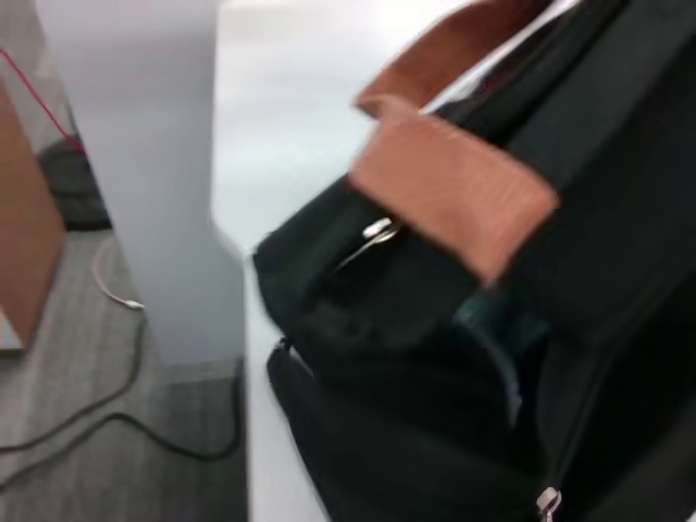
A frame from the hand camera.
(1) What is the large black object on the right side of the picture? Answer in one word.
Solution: Bag
(2) Who's farther from the camera here, the floor at (x=117, y=377) or the spot at pixel (x=87, y=91)?
Solution: floor at (x=117, y=377)
(3) Is the spot at pixel (x=108, y=436) more than 20 inches from where the picture was taken?
Solution: yes
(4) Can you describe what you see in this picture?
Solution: A black bag with brown straps and metal zippers rests on a white tabletop, with cables lying on the grey floor below.
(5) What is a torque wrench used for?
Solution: It is used to tighten nuts and bolts to a specific torque.
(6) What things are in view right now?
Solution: I can see a black bag with brown straps, a white table, a grey panel, some cables, a brown box-like object and a grey floor.
(7) quick q: the spot at pixel (x=216, y=69) under 10 inches from the cam?
Solution: no
